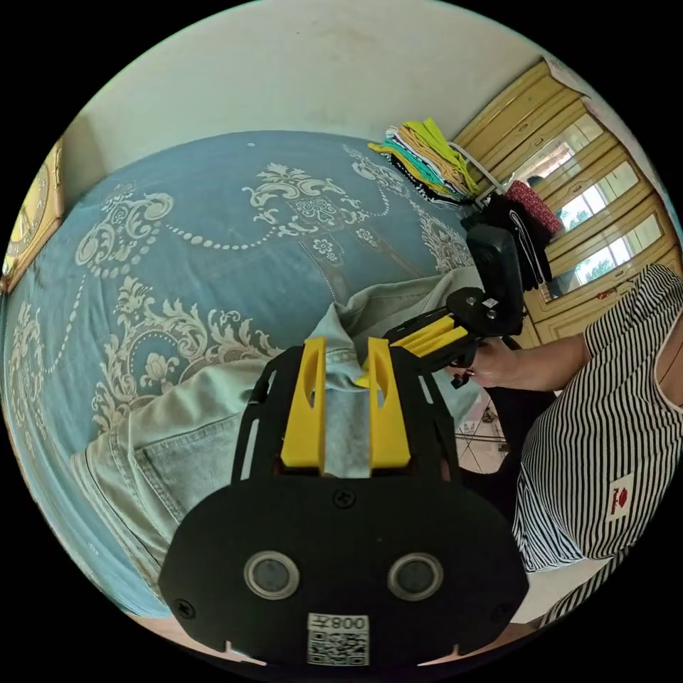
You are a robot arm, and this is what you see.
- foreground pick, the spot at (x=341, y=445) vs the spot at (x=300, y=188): the spot at (x=341, y=445)
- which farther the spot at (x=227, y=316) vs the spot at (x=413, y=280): the spot at (x=413, y=280)
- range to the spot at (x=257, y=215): 43.0 centimetres
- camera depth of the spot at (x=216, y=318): 33.5 centimetres
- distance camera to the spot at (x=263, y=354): 35.5 centimetres
